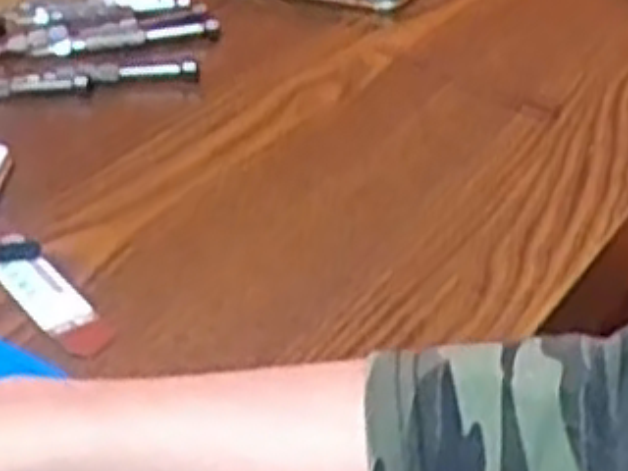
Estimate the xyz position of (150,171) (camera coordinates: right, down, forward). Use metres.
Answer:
(-0.075, -0.029, 0.589)

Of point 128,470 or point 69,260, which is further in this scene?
point 69,260

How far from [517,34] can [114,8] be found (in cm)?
23.5

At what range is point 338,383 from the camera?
382mm

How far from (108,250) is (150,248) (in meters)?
0.018

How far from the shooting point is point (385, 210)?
0.540 metres

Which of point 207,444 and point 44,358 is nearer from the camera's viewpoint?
point 207,444

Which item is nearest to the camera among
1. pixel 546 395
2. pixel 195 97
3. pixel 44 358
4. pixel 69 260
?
pixel 546 395

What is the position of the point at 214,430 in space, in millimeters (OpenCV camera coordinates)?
(-29, 56, 375)

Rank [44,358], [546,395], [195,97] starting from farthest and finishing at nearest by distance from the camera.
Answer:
[195,97] > [44,358] > [546,395]

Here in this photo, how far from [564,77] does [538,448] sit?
309mm

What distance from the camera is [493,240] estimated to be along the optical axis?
20.07 inches

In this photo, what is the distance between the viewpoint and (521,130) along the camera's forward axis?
0.593 m

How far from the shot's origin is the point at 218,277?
0.504 meters

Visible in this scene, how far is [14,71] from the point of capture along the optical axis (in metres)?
0.694

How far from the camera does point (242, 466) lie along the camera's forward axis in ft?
1.214

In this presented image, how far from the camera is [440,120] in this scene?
60.3 centimetres

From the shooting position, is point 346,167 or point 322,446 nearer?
point 322,446

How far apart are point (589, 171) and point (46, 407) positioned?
0.261 metres

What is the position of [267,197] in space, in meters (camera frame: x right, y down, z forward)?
(-0.020, -0.017, 0.555)

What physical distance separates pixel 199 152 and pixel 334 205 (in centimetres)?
8.9

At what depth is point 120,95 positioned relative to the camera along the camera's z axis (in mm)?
664

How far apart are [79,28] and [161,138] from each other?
138 mm
